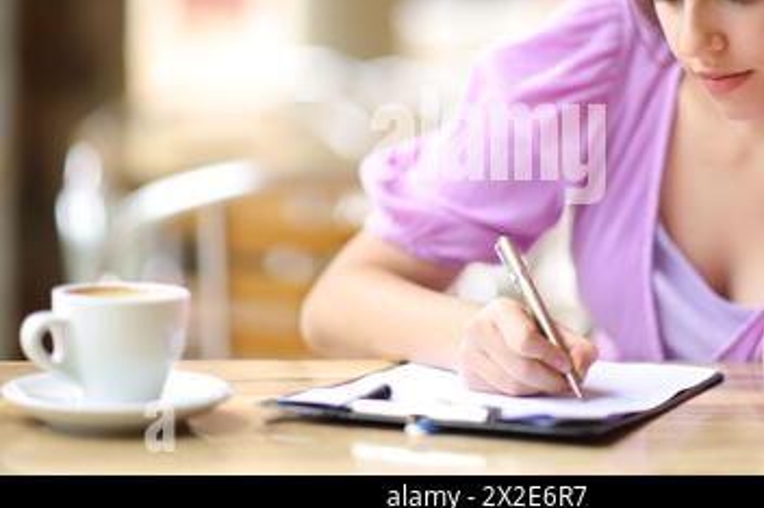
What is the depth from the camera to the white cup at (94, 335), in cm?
223.5
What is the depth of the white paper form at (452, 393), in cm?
234.9
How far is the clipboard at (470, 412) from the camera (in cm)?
222.9
